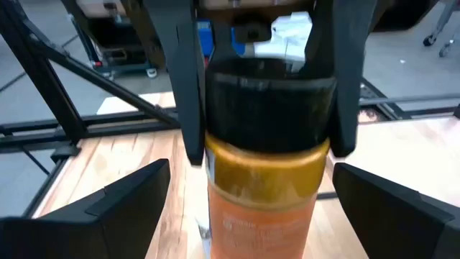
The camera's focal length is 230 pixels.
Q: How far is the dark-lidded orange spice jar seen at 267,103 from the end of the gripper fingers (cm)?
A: around 5.4cm
